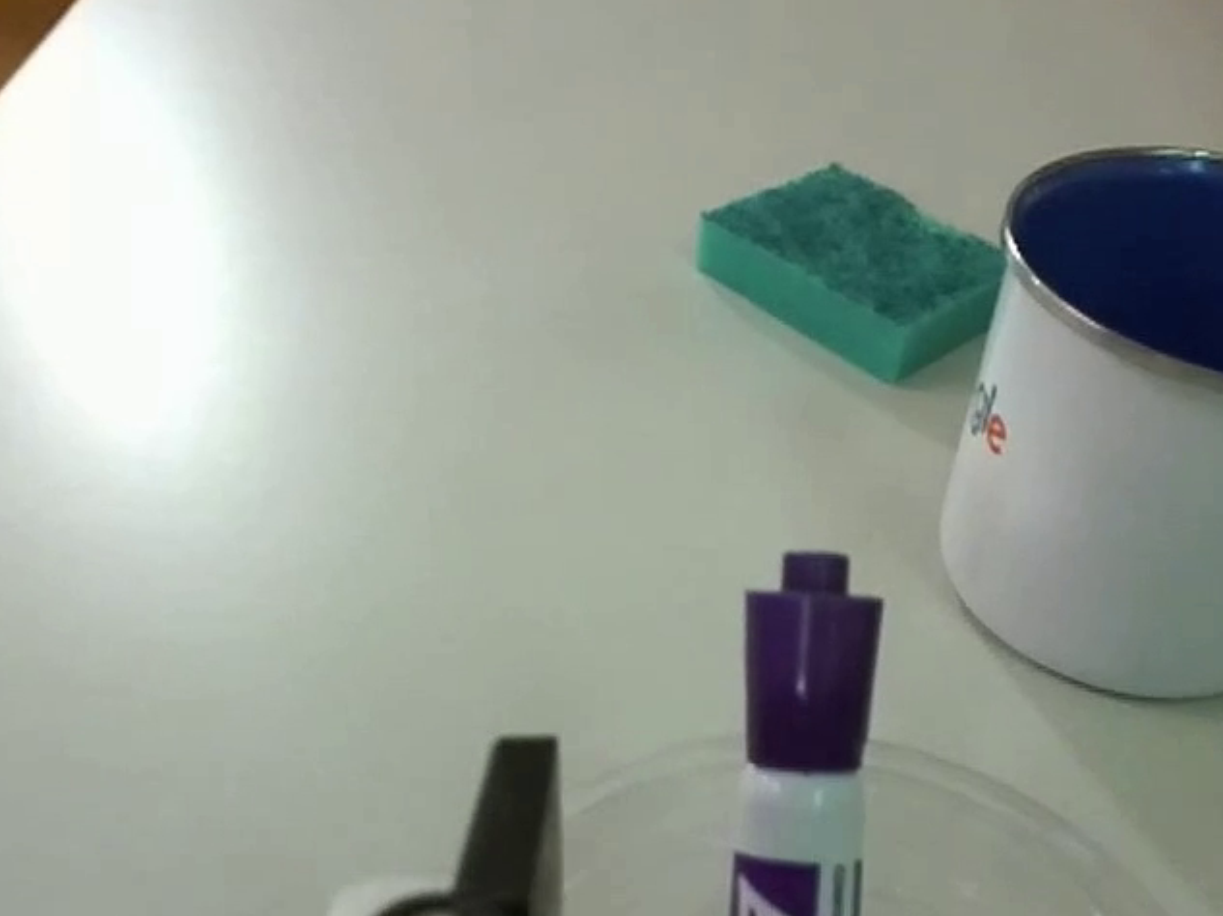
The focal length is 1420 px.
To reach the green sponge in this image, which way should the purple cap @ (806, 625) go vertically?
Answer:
up
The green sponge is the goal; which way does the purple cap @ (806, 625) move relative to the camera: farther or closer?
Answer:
farther
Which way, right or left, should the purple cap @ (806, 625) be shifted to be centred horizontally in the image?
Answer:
left
